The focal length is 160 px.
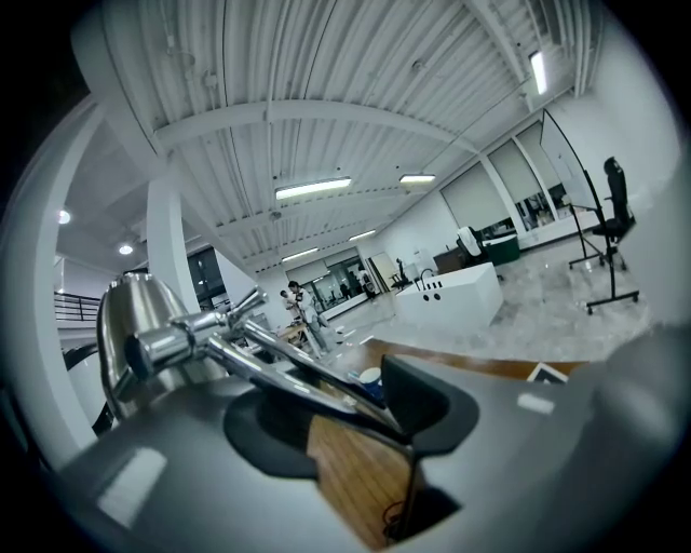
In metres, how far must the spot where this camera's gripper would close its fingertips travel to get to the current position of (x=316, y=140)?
2.40

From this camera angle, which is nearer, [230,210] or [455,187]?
[230,210]

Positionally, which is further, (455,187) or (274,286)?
(274,286)

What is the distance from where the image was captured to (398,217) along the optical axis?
203.19 inches

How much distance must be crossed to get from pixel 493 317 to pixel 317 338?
287.4cm

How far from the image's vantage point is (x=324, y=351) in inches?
119.49

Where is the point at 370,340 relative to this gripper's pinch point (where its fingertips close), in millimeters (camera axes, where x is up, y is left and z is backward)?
(-345, -129, -849)

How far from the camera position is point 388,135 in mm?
2008

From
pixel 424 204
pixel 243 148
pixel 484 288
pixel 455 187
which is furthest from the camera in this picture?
pixel 424 204

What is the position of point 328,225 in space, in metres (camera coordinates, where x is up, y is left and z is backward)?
(1.399, 0.542, -4.315)

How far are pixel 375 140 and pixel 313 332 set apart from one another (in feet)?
11.24

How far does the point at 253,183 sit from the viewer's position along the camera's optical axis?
6.074ft

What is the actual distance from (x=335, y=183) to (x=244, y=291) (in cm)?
500.9

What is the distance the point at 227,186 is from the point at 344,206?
2570 mm

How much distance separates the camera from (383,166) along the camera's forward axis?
110.58 inches

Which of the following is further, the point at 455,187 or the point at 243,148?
the point at 455,187

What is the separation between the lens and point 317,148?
1.82 m

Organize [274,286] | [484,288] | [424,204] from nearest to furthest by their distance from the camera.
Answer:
[484,288] < [424,204] < [274,286]

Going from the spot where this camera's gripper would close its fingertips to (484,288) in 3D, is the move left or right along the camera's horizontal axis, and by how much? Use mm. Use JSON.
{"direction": "right", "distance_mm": 1574}

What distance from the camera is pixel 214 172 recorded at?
4.424 feet

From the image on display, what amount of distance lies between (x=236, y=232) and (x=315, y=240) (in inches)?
95.21

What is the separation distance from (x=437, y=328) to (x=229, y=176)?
3486 millimetres

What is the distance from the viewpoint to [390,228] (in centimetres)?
549.7

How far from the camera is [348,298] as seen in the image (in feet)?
18.35

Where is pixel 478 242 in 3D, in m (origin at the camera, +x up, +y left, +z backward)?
(0.667, -2.564, -2.677)

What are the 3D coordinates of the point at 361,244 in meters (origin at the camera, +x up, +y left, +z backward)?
(1.229, -0.486, -6.220)

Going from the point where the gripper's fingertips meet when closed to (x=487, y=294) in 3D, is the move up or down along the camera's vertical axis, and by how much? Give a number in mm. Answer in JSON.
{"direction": "down", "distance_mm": 164}
